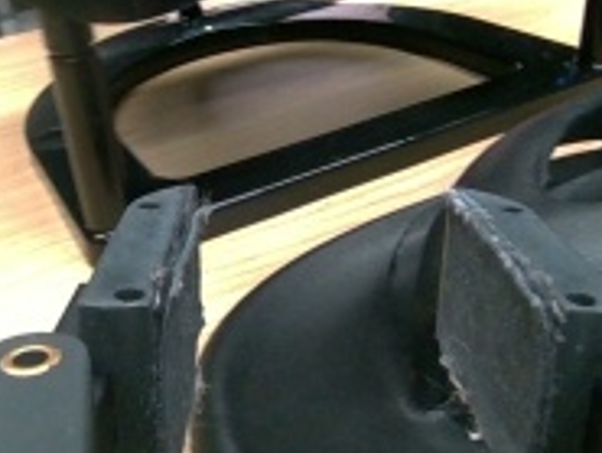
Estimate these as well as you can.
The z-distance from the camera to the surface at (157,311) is 8 centimeters.
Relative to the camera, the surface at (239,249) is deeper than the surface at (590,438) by 18 centimeters.
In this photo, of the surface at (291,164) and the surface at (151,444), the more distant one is the surface at (291,164).
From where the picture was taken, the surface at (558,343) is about 7 centimeters away.
